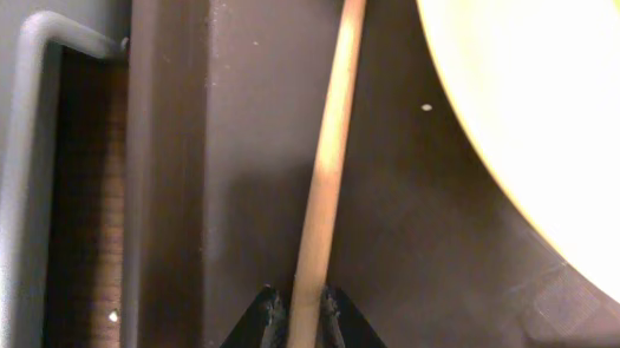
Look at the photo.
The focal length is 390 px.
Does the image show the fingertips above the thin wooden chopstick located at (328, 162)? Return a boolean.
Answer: False.
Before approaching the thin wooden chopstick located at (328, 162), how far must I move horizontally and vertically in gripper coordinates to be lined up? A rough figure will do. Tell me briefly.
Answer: Move 1 cm to the right and 3 cm up.
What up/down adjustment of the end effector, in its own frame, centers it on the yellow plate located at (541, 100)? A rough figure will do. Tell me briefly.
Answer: Go 5 cm up.
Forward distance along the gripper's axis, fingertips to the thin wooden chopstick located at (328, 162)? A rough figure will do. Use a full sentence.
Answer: Counting only the direction the gripper points, the thin wooden chopstick located at (328, 162) is ahead of the jaw tips by 2 cm.
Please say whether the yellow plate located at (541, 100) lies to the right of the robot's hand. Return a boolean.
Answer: True
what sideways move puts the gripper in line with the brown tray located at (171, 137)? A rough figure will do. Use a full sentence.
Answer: Relative to the jaws, the side-to-side position of the brown tray located at (171, 137) is 3 cm to the left.
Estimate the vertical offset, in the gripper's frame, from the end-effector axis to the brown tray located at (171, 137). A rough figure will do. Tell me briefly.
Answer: Move 4 cm up.
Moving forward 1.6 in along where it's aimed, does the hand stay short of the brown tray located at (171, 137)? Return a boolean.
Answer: False
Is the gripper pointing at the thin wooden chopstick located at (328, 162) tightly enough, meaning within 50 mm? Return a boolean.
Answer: True
